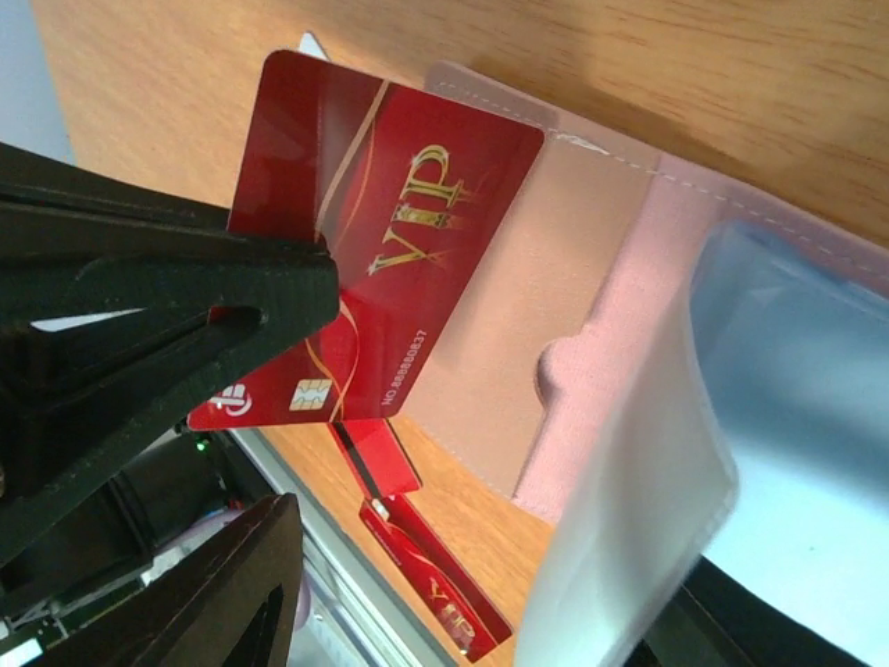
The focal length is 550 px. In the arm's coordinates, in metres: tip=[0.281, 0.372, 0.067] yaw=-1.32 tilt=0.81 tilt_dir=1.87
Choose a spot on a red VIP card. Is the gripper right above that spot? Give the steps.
Red VIP card: at (403, 177)
Spot straight below the gripper: (609, 401)
Error right in the picture ~ -0.030 m
Error up in the picture ~ 0.052 m
Picture right, in the arm's axes = (cos(yaw), sin(yaw)) = (cos(-1.32), sin(-1.32)) = (0.248, -0.969)
Picture up, in the arm's axes = (-sin(yaw), cos(yaw)) = (0.969, 0.248)
Move = error right * picture right + error up * picture up = -0.030 * (0.248, -0.969) + 0.052 * (0.969, 0.248) = (0.043, 0.042) m
Goal = tip + move = (0.281, 0.372) + (0.043, 0.042) = (0.324, 0.414) m
Distance to move = sqrt(0.043**2 + 0.042**2) = 0.060 m
Lined up (within 0.02 m)? 0.060 >= 0.02, so no
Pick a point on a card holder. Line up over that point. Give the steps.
Card holder: at (563, 385)
Spot straight below the gripper: (609, 401)
Error right in the picture ~ -0.013 m
Error up in the picture ~ -0.003 m
Picture right, in the arm's axes = (cos(yaw), sin(yaw)) = (cos(-1.32), sin(-1.32)) = (0.248, -0.969)
Picture up, in the arm's axes = (-sin(yaw), cos(yaw)) = (0.969, 0.248)
Move = error right * picture right + error up * picture up = -0.013 * (0.248, -0.969) + (-0.003) * (0.969, 0.248) = (-0.006, 0.012) m
Goal = tip + move = (0.281, 0.372) + (-0.006, 0.012) = (0.275, 0.384) m
Distance to move = sqrt((-0.006)**2 + 0.012**2) = 0.013 m
Lined up before the move (within 0.02 m)? 0.013 < 0.02, so yes
